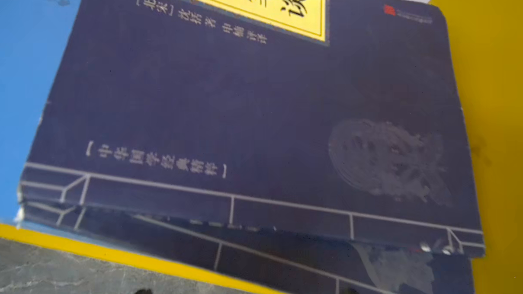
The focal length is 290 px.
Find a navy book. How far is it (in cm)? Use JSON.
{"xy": [253, 98], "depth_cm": 12.0}
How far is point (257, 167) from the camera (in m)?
0.11
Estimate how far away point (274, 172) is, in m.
0.11
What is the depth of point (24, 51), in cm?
12.5
